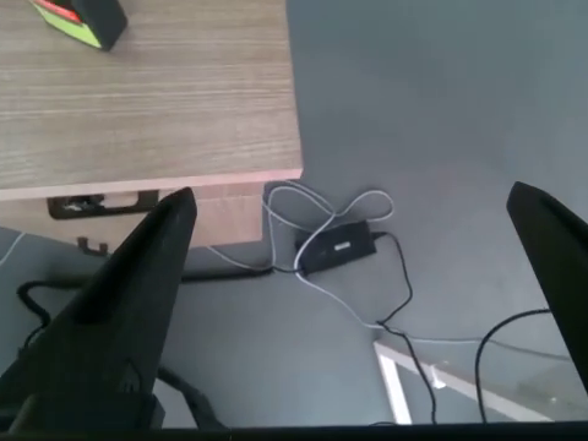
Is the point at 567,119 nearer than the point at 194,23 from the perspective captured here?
No

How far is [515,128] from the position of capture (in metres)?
1.237

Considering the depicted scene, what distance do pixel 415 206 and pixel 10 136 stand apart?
991 mm

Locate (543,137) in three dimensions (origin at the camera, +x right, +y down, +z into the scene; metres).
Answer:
(0.807, -0.268, 1.242)

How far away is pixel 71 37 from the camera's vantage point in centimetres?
35.0

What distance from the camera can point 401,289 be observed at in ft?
3.523

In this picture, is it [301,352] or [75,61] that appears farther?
[301,352]

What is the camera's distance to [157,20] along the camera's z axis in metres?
0.370

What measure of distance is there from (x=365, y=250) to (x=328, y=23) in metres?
0.727

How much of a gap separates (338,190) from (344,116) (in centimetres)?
22.9

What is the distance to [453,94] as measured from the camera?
1234mm

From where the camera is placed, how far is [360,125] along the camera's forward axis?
1.168 meters

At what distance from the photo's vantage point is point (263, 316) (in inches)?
39.64

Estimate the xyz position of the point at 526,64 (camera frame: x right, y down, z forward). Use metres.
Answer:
(0.781, -0.527, 1.293)

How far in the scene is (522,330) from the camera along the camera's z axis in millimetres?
1112

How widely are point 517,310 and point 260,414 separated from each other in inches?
29.89

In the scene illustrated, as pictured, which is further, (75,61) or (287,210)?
(287,210)

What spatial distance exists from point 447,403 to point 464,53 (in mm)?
1077

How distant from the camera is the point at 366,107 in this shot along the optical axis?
1185mm

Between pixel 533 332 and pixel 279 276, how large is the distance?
0.756 m

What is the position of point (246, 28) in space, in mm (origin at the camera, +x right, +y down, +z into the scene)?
(-43, -178, 372)
